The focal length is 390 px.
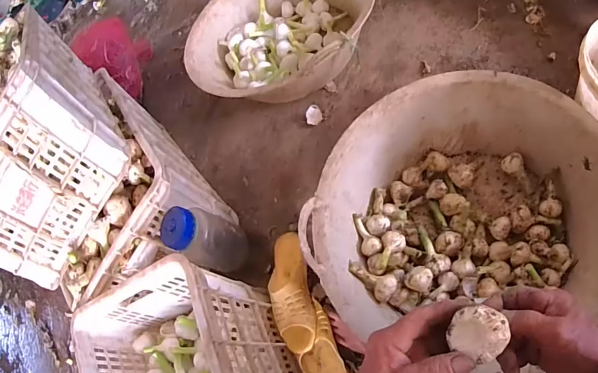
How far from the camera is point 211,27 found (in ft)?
3.533

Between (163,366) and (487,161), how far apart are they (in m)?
0.811

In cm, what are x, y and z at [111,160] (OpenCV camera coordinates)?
(-34.5, -4.0, 63.6)

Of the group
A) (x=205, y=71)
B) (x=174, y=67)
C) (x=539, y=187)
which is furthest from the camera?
(x=174, y=67)

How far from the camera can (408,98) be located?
673mm

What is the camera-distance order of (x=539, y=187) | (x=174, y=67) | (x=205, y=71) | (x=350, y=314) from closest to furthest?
(x=350, y=314) → (x=539, y=187) → (x=205, y=71) → (x=174, y=67)

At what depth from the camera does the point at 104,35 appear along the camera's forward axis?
1.033 m

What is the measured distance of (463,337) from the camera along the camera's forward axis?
0.885 ft

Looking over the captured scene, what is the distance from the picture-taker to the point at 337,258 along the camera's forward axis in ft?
2.048

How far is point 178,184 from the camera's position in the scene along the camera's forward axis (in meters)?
0.719

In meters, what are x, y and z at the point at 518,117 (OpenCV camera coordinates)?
(0.409, -0.131, 0.634)

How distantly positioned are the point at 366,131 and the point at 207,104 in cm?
61.2

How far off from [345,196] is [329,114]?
30.2 cm

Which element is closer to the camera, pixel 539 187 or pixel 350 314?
pixel 350 314

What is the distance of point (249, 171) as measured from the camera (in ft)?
3.130

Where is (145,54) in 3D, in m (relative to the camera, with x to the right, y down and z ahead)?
(-0.629, -0.476, 1.352)

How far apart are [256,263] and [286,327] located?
156 millimetres

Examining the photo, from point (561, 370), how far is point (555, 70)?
0.760 meters

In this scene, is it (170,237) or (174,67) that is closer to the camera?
(170,237)

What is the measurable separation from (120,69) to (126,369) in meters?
0.768

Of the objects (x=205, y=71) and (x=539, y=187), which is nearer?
(x=539, y=187)

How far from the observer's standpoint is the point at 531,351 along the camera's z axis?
29.9 centimetres

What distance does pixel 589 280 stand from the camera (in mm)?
489
